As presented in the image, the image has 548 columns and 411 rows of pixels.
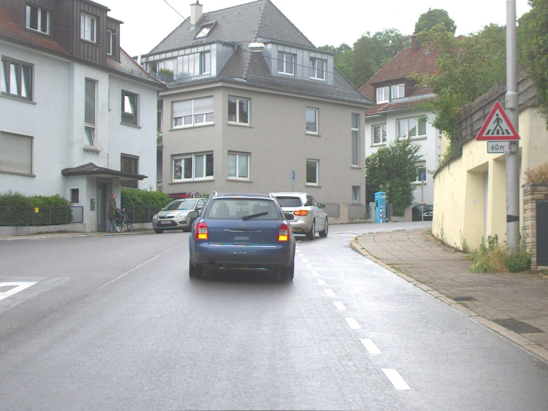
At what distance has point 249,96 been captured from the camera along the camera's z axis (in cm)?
6454

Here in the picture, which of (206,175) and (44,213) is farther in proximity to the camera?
(206,175)

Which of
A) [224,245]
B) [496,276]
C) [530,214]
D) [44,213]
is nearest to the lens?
[224,245]

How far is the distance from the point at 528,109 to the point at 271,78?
42.4m

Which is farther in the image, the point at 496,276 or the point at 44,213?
the point at 44,213

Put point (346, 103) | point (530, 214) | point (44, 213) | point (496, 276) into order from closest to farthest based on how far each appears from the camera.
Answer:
point (496, 276) → point (530, 214) → point (44, 213) → point (346, 103)

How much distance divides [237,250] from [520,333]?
619 cm

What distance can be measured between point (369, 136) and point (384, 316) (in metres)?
58.0

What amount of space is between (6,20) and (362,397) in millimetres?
41239

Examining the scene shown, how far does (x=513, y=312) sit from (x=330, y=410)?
7198 millimetres

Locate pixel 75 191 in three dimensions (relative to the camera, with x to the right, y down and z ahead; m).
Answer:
(-8.54, -0.58, 50.51)

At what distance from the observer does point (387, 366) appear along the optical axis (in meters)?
10.2

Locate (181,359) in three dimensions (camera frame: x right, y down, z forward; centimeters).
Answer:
(-82, 136, 1042)

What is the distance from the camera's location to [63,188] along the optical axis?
49593 millimetres

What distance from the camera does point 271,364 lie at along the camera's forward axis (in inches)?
402

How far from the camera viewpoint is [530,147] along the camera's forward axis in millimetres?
22128

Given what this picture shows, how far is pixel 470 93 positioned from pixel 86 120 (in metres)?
23.6

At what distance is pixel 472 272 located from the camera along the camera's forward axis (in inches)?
856

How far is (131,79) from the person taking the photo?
5505 cm

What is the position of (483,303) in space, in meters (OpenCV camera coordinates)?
(2.82, 1.32, 15.89)

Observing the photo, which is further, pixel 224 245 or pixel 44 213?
pixel 44 213

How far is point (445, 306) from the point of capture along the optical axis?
15.9 m

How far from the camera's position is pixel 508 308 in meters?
15.3
